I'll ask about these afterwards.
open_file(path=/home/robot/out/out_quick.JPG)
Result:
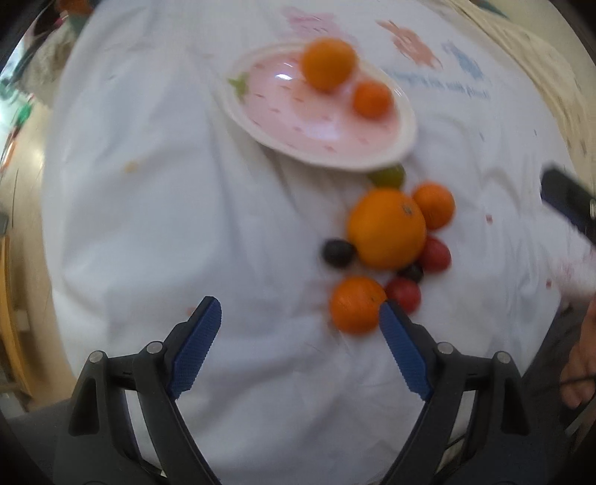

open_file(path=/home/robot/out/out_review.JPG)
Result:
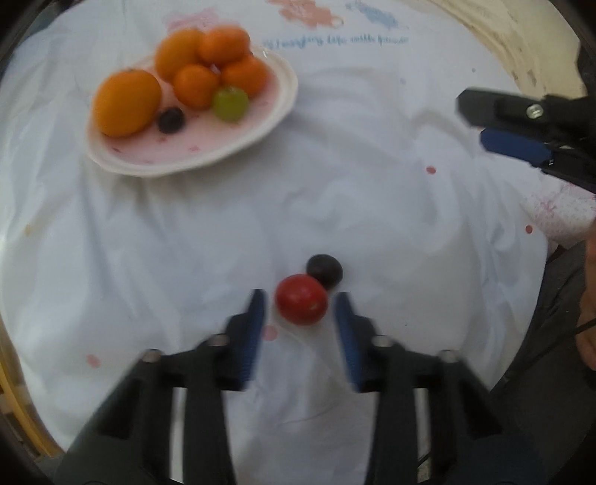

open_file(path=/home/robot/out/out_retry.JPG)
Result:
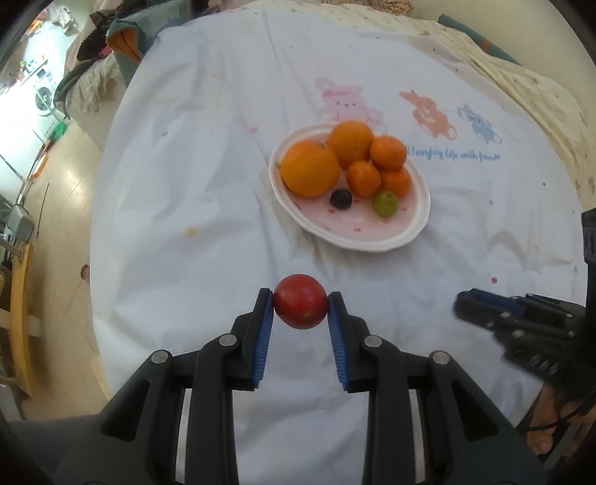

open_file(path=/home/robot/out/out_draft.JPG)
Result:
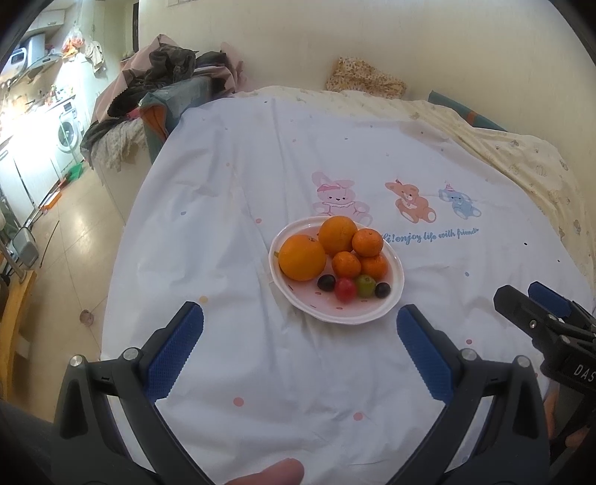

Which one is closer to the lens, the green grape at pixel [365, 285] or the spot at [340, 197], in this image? green grape at pixel [365, 285]
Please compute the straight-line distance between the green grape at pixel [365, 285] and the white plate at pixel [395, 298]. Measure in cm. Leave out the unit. 4.5
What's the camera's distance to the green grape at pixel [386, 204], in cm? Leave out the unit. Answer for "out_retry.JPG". 23.8
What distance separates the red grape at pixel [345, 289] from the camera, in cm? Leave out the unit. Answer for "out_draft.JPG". 28.7
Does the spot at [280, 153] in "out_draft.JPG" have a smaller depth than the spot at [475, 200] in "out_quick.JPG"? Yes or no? no
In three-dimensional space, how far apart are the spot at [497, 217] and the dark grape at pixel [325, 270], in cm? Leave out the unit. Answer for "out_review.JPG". 21.4
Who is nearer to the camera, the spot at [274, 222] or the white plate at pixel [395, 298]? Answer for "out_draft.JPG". white plate at pixel [395, 298]
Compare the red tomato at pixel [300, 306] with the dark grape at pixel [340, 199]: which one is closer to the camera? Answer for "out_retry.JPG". red tomato
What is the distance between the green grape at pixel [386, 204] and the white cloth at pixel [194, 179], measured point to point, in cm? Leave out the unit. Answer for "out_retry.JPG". 21.4
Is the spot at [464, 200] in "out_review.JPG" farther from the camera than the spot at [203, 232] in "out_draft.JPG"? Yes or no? no
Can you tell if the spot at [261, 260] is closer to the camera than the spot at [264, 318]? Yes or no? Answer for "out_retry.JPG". no
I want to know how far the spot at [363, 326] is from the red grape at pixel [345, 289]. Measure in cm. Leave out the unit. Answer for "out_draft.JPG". 5.4
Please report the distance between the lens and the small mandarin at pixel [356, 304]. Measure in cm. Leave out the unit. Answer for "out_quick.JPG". 14.5
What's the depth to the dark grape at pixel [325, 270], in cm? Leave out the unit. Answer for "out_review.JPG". 14.2
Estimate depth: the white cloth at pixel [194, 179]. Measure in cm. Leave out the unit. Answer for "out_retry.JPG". 23.0
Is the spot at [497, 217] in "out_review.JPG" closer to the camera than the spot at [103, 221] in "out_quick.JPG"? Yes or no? no
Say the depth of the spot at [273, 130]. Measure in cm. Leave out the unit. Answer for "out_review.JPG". 17.1
